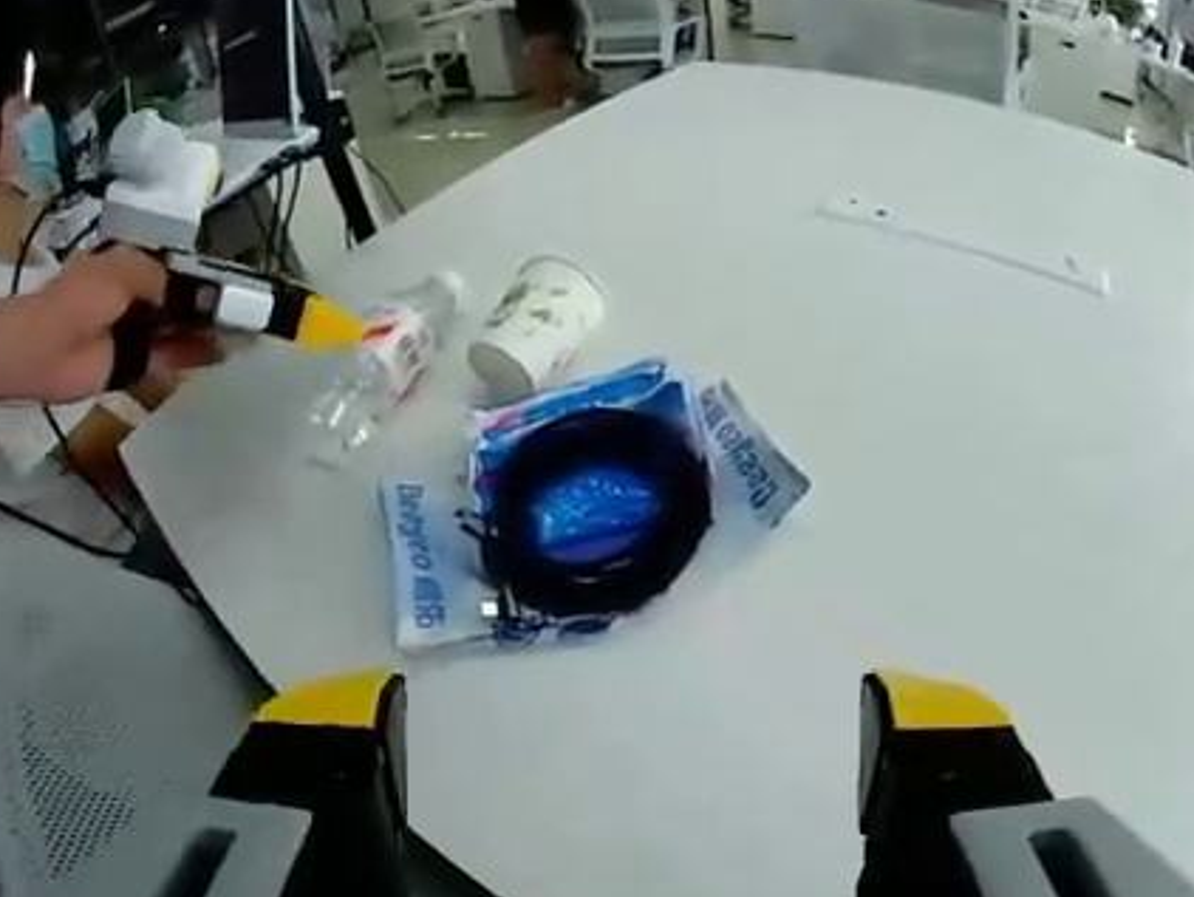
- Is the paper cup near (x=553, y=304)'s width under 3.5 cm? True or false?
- False
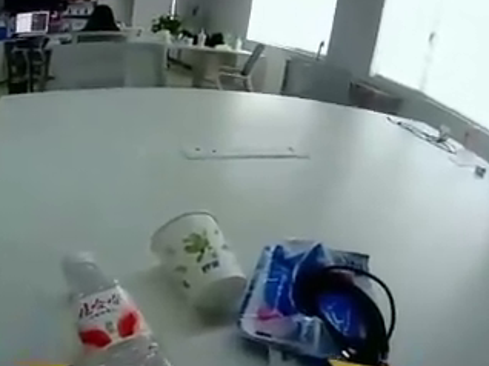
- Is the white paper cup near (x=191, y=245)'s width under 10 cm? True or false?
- True
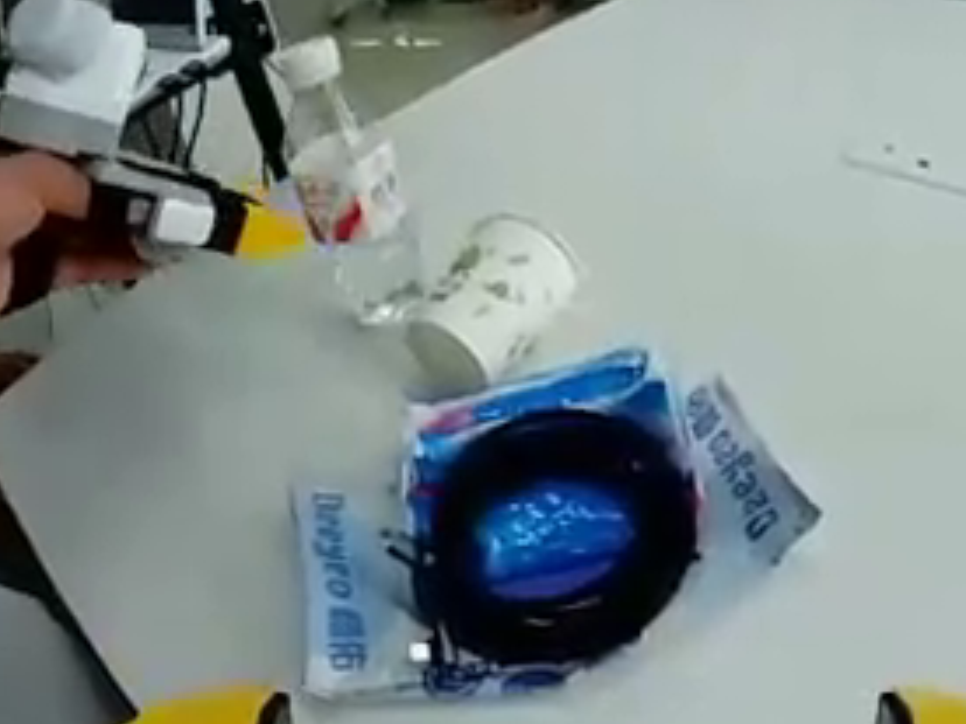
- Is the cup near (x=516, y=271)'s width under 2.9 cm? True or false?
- False
